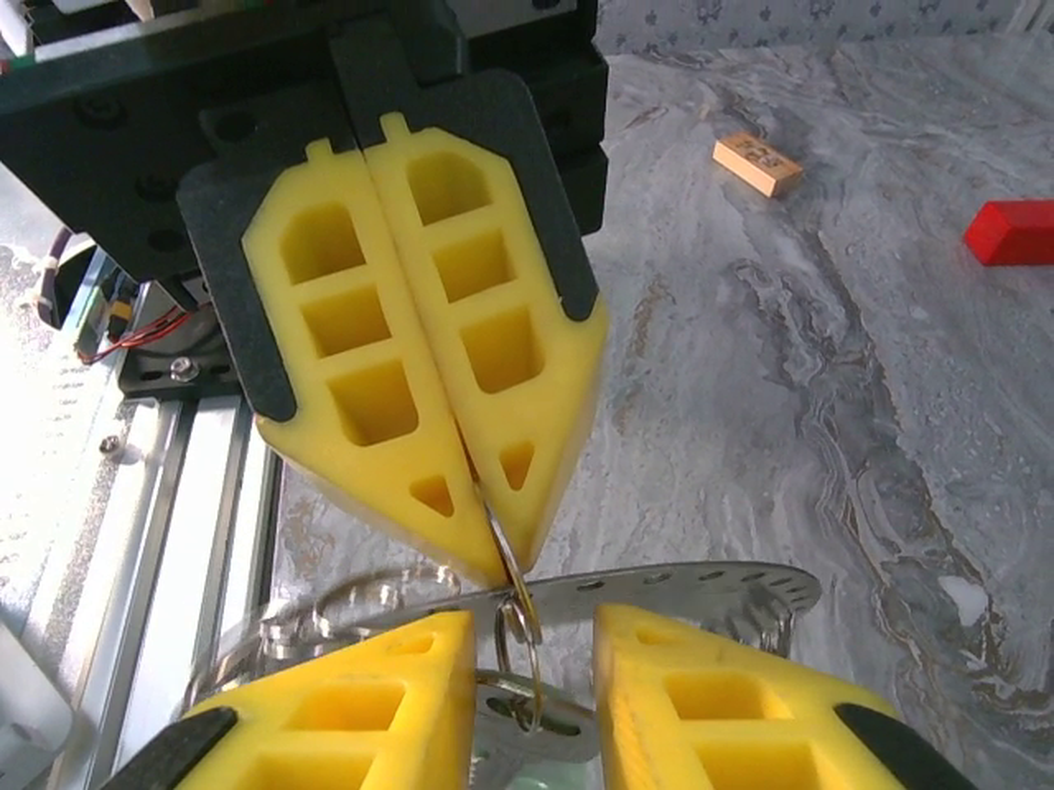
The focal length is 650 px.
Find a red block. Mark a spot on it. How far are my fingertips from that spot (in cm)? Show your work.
Where the fingertips would meet: pixel (536, 639), depth ≈ 9.3 cm
Red block: pixel (1012, 231), depth ≈ 38.7 cm
Forward = object depth − fingertip depth = 38.7 − 9.3 = 29.4 cm
Right of the fingertips ≈ 29.3 cm
Down from the fingertips ≈ -13.6 cm
Distance = √(forward² + right² + down²) = √(29.4² + 29.3² + (-13.6)²) = 43.7 cm
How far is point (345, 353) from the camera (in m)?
0.09
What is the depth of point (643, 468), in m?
0.31
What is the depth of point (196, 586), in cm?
27.3
